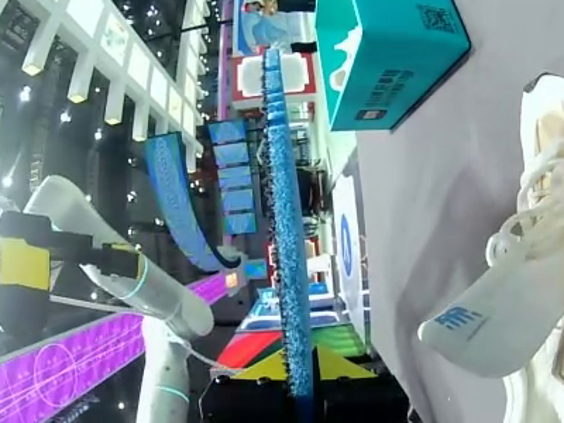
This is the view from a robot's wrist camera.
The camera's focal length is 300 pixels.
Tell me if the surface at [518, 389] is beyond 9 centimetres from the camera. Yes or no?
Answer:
yes
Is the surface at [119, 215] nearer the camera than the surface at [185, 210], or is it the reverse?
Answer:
surface at [119, 215]
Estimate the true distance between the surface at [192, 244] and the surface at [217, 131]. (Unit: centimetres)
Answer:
304
